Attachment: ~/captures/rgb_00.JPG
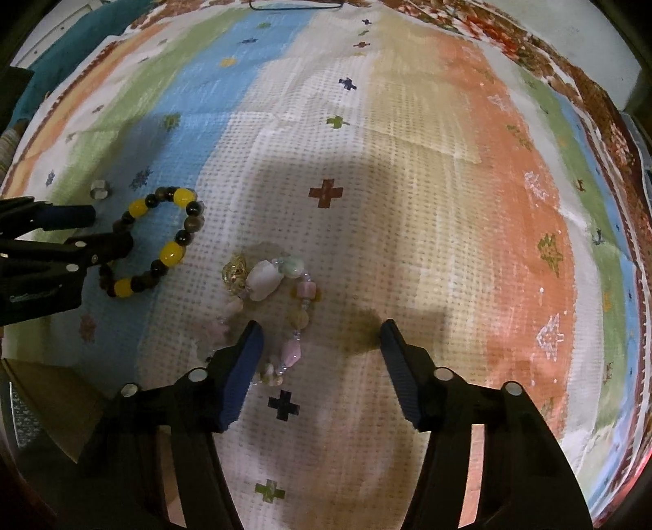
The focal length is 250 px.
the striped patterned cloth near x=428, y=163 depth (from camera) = 15.1 cm
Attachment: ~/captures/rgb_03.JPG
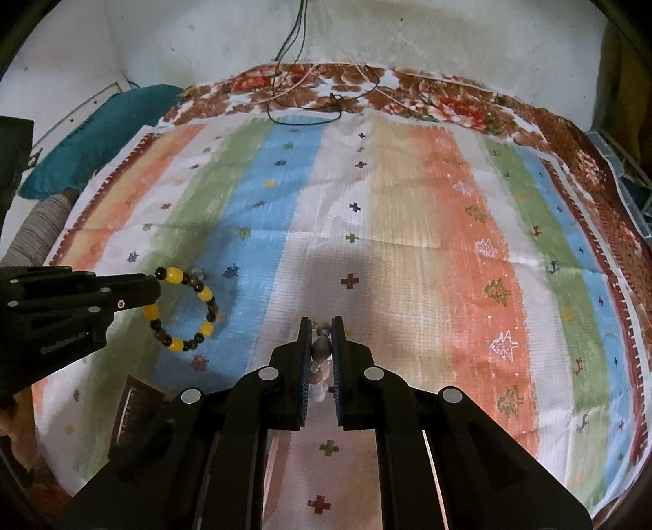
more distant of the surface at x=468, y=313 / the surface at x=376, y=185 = the surface at x=376, y=185
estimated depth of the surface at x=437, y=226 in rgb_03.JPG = 31.4 cm
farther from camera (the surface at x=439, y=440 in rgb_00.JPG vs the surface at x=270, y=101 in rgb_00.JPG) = the surface at x=270, y=101 in rgb_00.JPG
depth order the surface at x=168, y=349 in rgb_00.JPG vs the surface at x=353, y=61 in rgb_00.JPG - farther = the surface at x=353, y=61 in rgb_00.JPG
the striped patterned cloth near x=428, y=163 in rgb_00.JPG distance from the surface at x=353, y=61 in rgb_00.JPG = 14.2 cm
